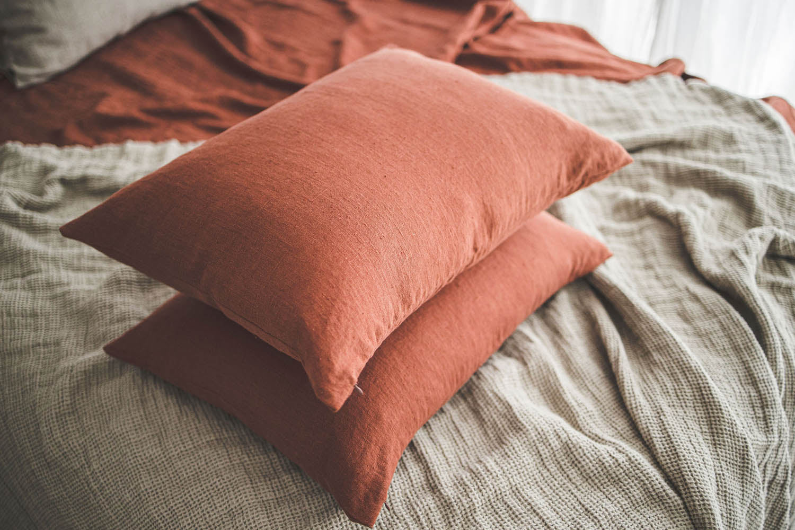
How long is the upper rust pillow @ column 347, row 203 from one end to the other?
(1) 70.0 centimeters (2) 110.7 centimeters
1
